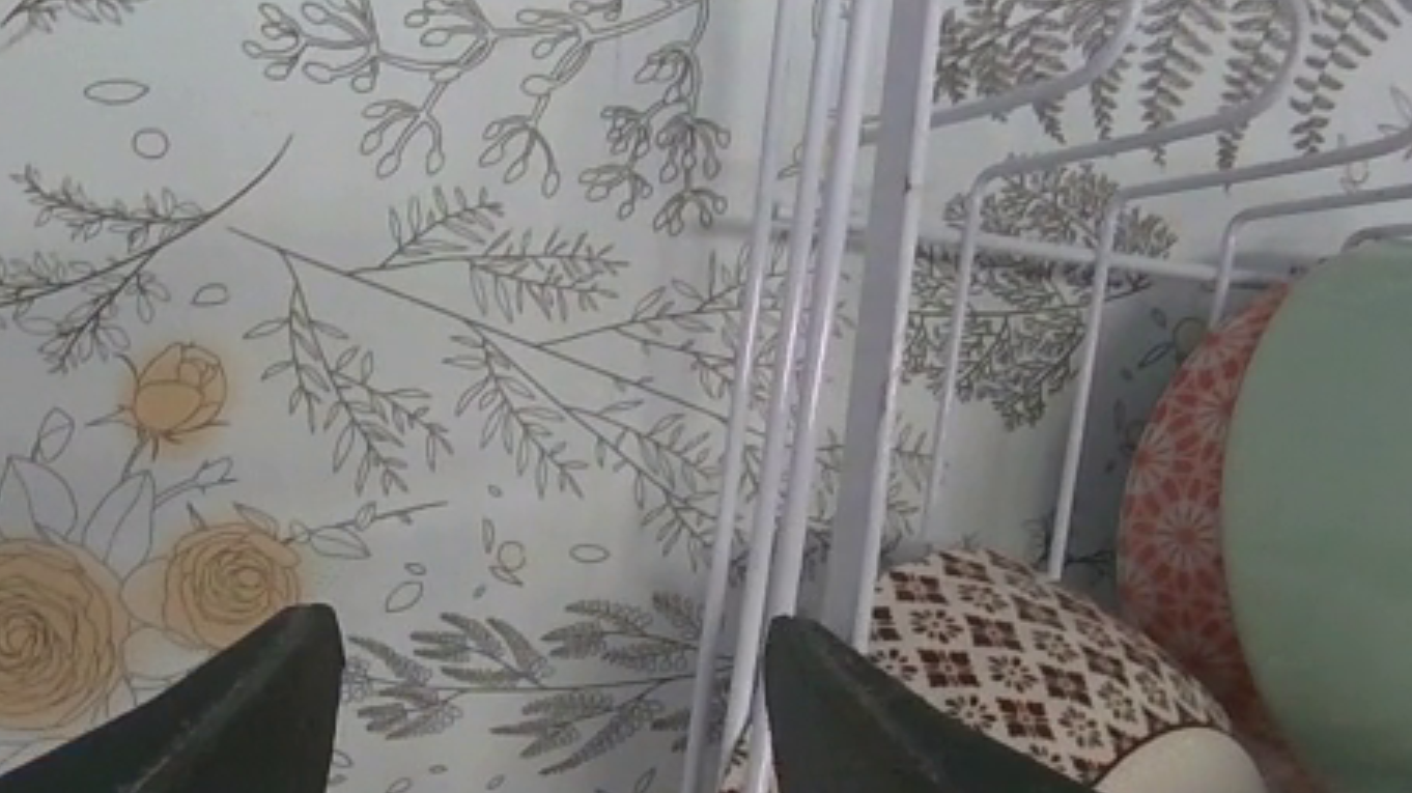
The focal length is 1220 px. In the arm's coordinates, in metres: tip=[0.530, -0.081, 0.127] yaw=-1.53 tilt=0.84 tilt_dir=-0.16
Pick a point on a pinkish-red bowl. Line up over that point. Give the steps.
Pinkish-red bowl: at (1177, 517)
Where the gripper would land: (446, 552)
Offset right in the image ≈ 0.137 m
Offset up in the image ≈ 0.009 m
Image right, in the arm's axes = (cos(yaw), sin(yaw)) = (cos(-1.53), sin(-1.53)) = (0.041, -0.999)
Image up, in the arm's axes = (-sin(yaw), cos(yaw)) = (0.999, 0.041)
Move = offset right * image right + offset up * image up = 0.137 * (0.041, -0.999) + 0.009 * (0.999, 0.041) = (0.015, -0.136) m
Goal = tip + move = (0.530, -0.081) + (0.015, -0.136) = (0.545, -0.217) m
Distance to move = sqrt(0.015^2 + (-0.136)^2) = 0.137 m
Lined up before moving (within 0.02 m)? 0.137 >= 0.02, so no
